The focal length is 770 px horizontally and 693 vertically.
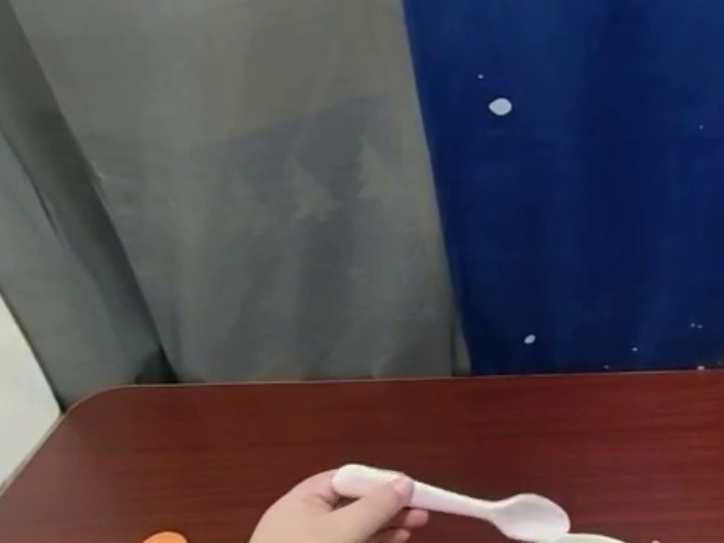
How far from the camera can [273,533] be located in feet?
1.504

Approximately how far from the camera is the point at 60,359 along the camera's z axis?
0.876 m

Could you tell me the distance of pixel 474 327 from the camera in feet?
2.584

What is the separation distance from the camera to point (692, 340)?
2.459ft

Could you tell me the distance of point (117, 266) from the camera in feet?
2.928

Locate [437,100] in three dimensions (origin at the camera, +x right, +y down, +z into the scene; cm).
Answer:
(6.3, -15.8, 65.1)

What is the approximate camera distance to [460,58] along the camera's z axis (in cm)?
62.8

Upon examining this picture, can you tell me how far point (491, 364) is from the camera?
0.817 m

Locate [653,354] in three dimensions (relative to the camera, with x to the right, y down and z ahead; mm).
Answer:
(301, 98, 766)

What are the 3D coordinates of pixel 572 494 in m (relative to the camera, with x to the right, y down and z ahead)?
(0.176, 0.214, 0.638)

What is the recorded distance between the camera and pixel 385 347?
0.832 m

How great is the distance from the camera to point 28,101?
2.648ft

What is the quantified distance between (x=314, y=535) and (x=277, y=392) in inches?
16.58
